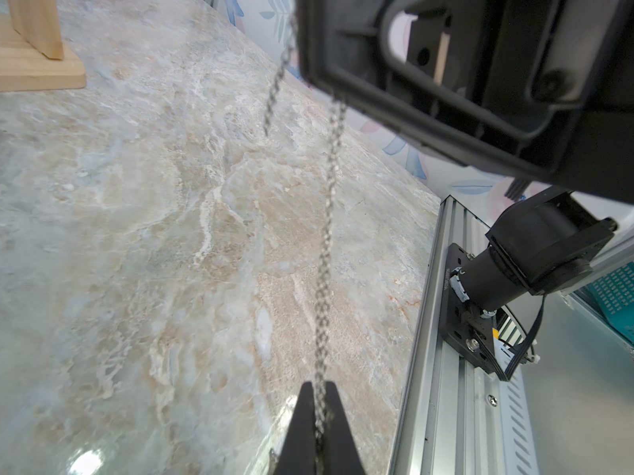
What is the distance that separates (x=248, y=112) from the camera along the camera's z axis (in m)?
0.387

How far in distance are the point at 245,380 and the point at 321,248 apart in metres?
0.145

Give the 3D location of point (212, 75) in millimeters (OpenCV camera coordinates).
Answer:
(-157, -229, 406)

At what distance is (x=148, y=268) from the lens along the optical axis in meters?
0.185

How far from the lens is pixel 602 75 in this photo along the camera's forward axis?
0.069 metres

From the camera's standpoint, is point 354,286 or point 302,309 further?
point 354,286

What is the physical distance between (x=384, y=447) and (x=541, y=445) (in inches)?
7.60

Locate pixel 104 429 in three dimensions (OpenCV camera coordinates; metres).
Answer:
(-0.103, 0.087, 0.128)

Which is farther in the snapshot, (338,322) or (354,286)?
(354,286)

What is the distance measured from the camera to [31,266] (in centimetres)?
15.5

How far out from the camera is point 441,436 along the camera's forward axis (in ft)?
0.695

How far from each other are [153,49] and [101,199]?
28.3 centimetres

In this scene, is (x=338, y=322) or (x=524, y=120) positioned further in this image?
(x=338, y=322)

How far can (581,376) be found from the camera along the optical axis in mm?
369

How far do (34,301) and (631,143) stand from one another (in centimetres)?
25.6

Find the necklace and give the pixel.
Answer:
(325, 255)

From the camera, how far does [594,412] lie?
0.333 metres

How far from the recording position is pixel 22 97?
0.223 metres
